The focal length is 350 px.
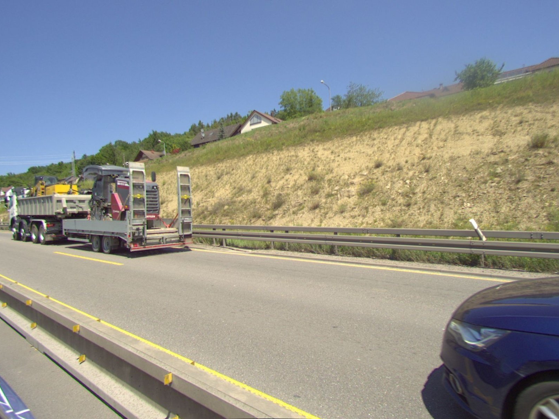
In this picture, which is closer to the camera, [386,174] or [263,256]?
[263,256]

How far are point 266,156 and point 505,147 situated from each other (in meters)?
16.5

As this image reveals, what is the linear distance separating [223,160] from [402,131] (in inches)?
656

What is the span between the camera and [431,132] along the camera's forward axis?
777 inches

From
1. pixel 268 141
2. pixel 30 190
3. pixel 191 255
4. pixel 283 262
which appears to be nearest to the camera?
pixel 283 262

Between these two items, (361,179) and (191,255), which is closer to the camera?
(191,255)

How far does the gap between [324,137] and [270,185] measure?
6.51 metres

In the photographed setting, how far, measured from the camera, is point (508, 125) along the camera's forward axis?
16828 millimetres

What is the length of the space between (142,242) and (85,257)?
3403 mm

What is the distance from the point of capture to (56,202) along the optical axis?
52.7 feet

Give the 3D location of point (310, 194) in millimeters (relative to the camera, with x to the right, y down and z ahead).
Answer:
(1694, -799, 19082)

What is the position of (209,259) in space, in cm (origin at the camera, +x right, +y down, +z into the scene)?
(-221, 155, 1096)

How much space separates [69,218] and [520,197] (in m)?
18.5

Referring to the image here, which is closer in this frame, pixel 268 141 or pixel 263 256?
pixel 263 256

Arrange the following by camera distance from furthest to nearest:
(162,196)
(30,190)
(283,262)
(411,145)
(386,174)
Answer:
1. (30,190)
2. (411,145)
3. (386,174)
4. (162,196)
5. (283,262)

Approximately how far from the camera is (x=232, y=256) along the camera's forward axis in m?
11.8

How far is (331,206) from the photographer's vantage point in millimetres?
17156

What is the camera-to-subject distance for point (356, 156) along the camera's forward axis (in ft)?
68.1

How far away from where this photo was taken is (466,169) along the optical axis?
15.2 m

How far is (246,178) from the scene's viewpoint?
25249 millimetres

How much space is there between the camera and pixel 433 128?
65.3ft

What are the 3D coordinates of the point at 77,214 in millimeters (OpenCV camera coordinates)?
(-9503, 242, 16125)

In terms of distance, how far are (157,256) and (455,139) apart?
15.2 meters
